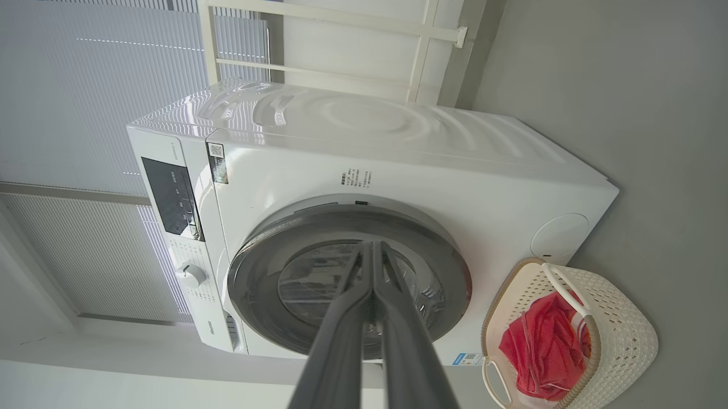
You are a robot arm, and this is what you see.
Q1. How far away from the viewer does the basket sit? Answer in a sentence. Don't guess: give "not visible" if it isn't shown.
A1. The depth is 35.7 centimetres.

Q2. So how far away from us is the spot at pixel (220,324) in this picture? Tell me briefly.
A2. Roughly 68.1 centimetres.

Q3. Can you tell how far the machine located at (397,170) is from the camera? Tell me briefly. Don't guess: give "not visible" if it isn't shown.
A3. Depth: 45.2 centimetres.

